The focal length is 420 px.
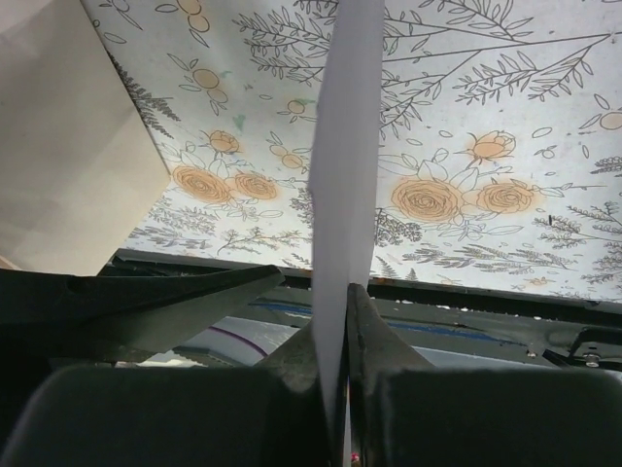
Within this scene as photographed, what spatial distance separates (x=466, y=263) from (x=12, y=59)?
0.26 m

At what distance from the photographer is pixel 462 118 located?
0.17 metres

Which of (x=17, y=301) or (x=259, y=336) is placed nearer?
(x=17, y=301)

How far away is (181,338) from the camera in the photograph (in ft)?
0.62

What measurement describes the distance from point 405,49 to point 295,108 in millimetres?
62

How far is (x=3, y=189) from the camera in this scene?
0.569 feet

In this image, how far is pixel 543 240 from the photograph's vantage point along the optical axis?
0.755ft

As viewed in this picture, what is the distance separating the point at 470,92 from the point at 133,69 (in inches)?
6.11

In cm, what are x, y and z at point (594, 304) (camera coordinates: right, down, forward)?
(20.1, 5.0, 27.8)

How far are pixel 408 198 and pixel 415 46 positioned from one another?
97mm

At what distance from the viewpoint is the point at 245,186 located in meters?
0.27

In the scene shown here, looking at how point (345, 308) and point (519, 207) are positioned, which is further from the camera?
point (519, 207)

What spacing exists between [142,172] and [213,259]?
159 mm

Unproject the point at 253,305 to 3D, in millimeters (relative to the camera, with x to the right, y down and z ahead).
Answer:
(-65, 83, 488)

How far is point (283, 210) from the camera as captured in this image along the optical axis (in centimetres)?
28.5

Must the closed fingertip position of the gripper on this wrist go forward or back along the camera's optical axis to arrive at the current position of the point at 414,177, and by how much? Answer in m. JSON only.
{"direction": "forward", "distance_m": 0.067}

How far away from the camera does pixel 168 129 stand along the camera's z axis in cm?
24.2

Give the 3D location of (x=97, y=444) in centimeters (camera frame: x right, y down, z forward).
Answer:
(-1.5, 1.5, 3.2)

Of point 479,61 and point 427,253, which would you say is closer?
point 479,61

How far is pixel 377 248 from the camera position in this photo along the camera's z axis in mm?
293

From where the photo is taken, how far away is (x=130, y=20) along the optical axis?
182mm

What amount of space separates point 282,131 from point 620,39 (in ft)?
0.48

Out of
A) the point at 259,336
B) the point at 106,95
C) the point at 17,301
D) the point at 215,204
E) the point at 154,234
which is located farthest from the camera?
the point at 259,336

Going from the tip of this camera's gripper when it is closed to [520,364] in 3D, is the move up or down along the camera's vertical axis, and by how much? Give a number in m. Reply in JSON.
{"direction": "down", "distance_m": 0.114}

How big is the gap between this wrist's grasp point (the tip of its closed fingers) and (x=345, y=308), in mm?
35

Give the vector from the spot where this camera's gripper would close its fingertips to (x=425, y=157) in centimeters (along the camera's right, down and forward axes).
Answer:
(4.2, -5.7, 5.1)

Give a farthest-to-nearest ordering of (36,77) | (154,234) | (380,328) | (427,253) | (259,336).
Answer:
(259,336)
(154,234)
(427,253)
(36,77)
(380,328)
